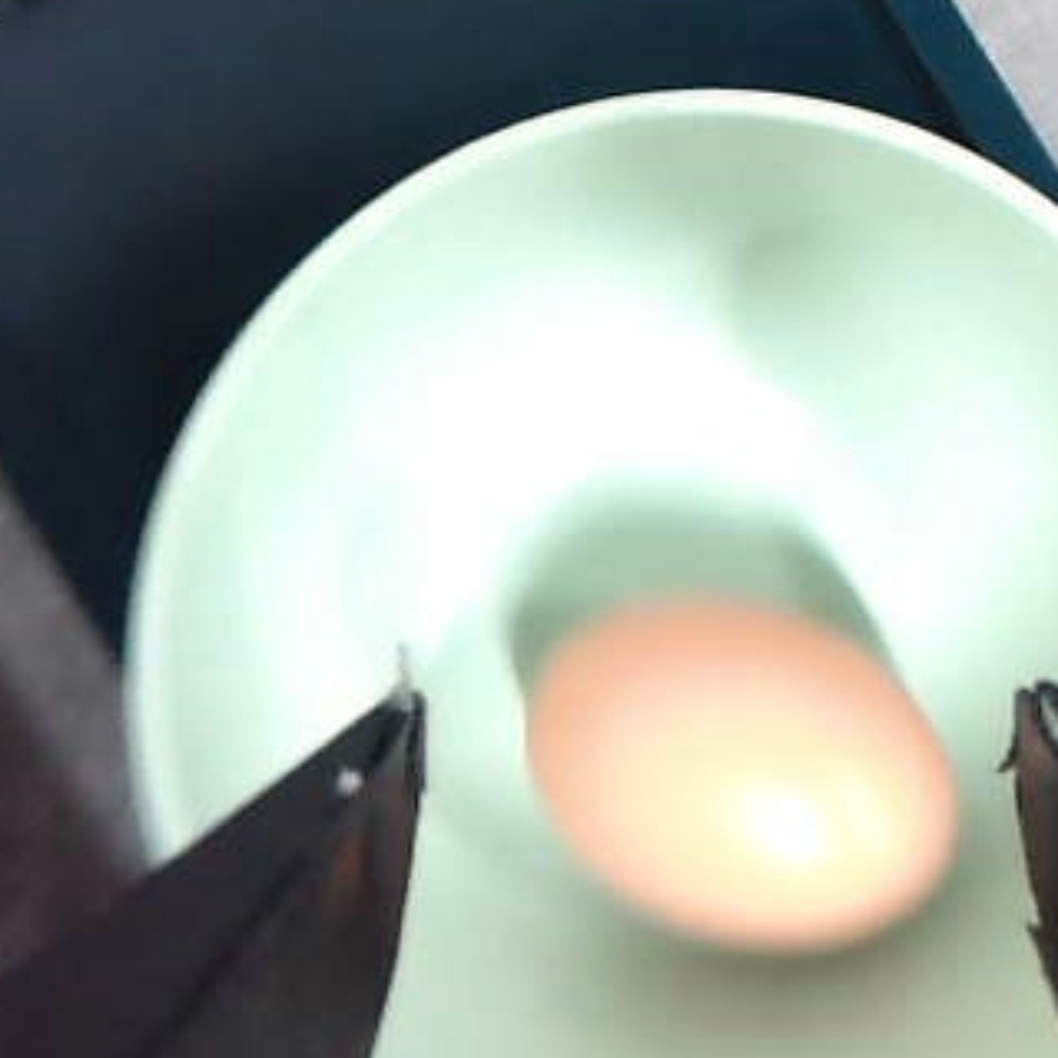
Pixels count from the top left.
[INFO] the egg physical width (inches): 2.3
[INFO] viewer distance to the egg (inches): 8.1
